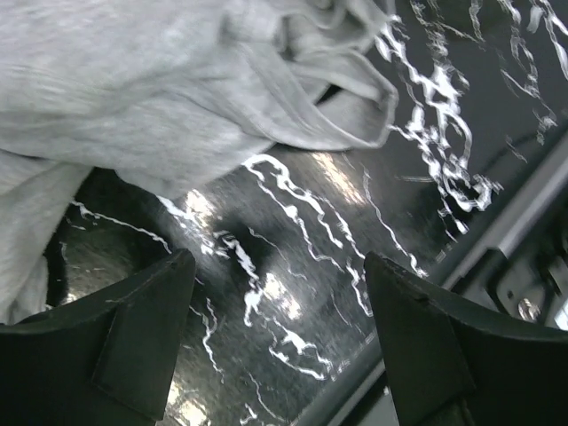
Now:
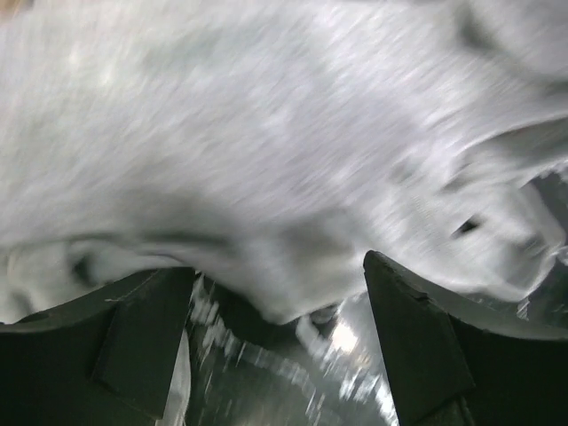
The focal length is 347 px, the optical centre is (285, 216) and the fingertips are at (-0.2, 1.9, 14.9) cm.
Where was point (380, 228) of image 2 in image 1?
[239, 102]
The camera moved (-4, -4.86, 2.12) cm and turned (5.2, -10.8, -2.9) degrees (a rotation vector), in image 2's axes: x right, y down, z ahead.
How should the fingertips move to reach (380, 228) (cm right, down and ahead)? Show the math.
In image 1: (239, 102)
Lens distortion: small
With the camera's turn undone = (239, 102) rotated by (-5.2, 10.8, 2.9) degrees = (310, 136)
Shift in y = 136 - 228 = -92 px
Pixels from centre = 136 - 216 = -80 px
Depth = (focal length * move down - pixels from centre * move ahead) / shift = (347 * (-4.86) - (-80) * 2.12) / (-92) = (-1686.42 - (-169.6)) / (-92) = -1516.82 / (-92) = 16.5 cm
Right of the camera = (x - centre x) * depth / focal length = (380 - 285) * 16.5 / 347 = 4.5 cm
Down from the camera = (y - centre y) * depth / focal length = (228 - 216) * 16.5 / 347 = 0.6 cm
From the fingertips = (right, down, depth) - fingertips = (4.5, 0.6, 16.5) - (-0.2, 1.9, 14.9) = (4.7, -1.3, 1.6) cm
Between the fingers? no
